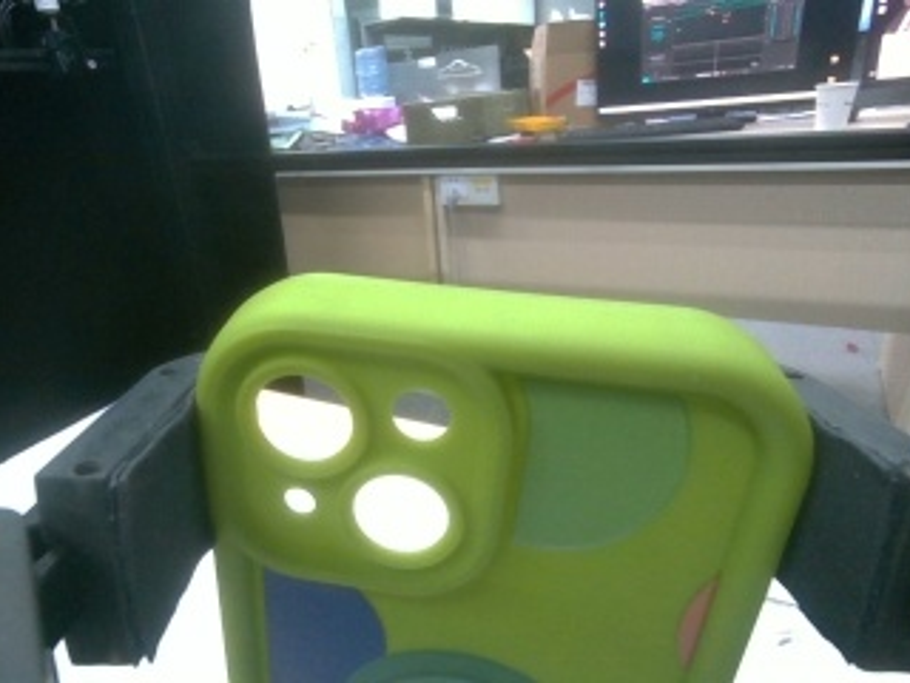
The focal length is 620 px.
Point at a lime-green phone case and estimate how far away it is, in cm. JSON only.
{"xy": [538, 542], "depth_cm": 8.3}
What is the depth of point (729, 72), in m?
1.64
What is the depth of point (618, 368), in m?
0.07
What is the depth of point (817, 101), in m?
1.31
